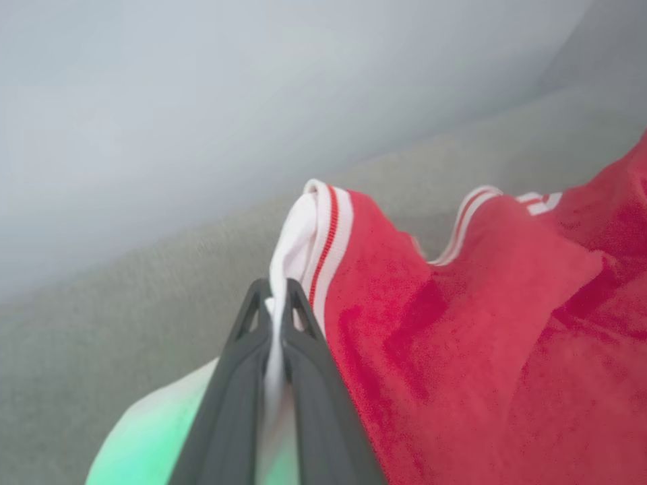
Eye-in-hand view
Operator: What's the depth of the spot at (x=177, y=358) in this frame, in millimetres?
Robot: ~171 mm.
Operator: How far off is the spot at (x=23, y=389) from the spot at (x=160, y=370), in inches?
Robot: ~2.9 in.
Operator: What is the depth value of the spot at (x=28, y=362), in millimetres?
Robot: ~159 mm.
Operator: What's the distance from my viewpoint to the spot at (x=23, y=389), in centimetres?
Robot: ~15.2 cm.
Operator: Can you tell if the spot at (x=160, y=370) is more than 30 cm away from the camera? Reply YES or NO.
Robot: NO.
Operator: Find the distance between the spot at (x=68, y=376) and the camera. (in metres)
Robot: ~0.159 m.
